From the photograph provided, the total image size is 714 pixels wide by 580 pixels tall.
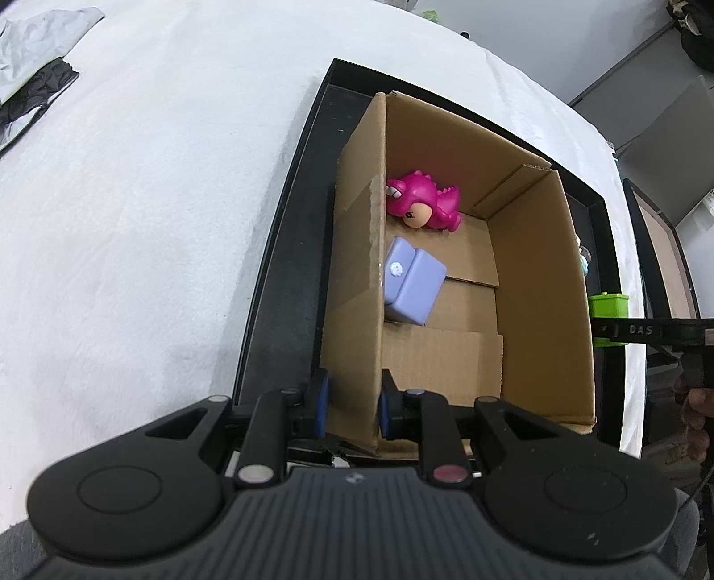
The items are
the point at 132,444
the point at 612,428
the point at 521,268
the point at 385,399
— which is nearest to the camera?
the point at 132,444

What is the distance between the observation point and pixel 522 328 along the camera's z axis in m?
0.23

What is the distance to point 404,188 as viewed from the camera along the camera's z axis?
0.23m

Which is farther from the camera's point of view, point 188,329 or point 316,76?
point 316,76

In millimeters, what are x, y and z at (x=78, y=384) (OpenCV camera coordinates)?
(-186, 58, 163)

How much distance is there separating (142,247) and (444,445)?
225 mm

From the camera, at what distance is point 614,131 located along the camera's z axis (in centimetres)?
97.5

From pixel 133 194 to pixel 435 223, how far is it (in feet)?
0.77

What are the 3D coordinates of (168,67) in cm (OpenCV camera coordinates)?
(-19.6, -24.3, 24.6)

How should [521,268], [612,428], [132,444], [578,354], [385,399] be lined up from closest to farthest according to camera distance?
[132,444]
[385,399]
[578,354]
[521,268]
[612,428]

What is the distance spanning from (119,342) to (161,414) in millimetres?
55

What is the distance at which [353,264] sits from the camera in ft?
0.54

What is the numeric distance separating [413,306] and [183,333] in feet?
0.48

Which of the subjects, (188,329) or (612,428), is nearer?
(188,329)

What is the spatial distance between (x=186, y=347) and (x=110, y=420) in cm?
7.7

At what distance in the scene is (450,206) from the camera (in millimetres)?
241

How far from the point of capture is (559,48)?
3.092ft

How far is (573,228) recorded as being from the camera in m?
0.19

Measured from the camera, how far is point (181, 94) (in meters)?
0.24

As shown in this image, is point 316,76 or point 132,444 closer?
point 132,444

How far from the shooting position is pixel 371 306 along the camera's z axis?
0.451ft

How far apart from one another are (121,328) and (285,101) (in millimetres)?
240

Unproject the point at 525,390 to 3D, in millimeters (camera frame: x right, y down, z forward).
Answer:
(123, 65, 213)
